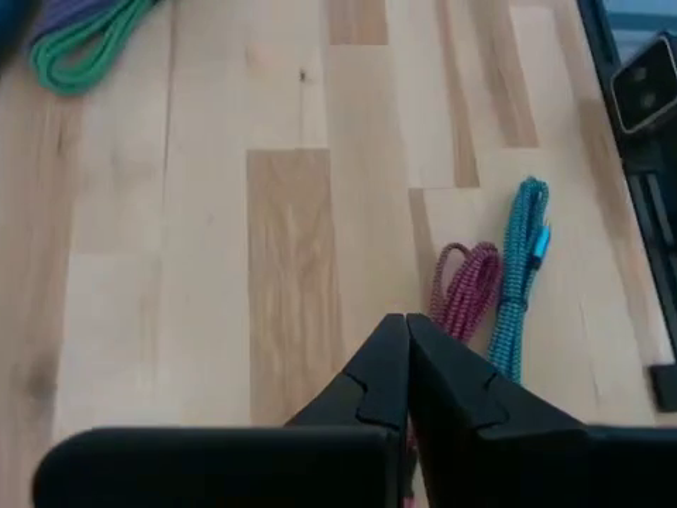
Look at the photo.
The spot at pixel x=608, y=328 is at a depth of 25.1 cm.
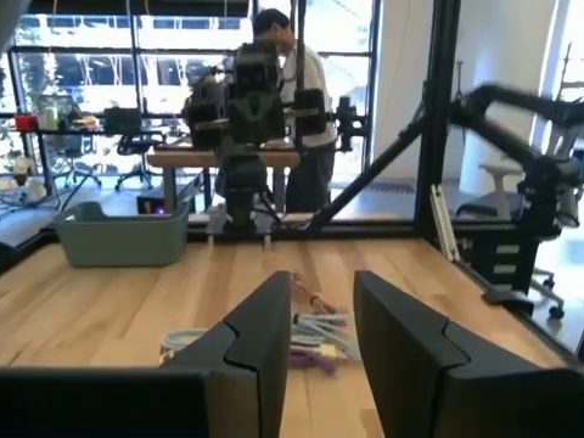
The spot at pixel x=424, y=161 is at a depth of 75.7 cm.
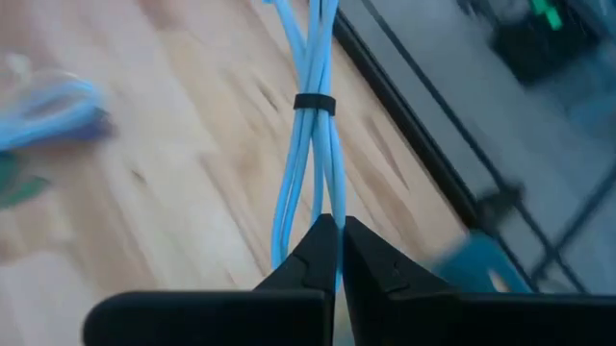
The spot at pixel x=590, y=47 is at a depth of 205.4 cm.
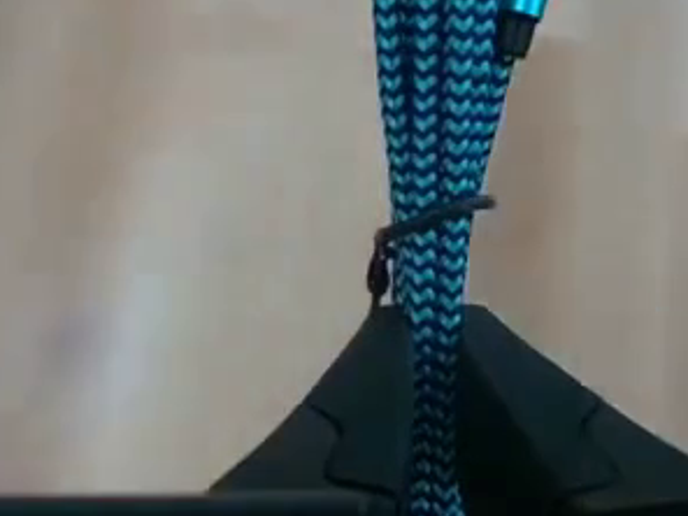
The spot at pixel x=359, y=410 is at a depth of 7.4 cm.
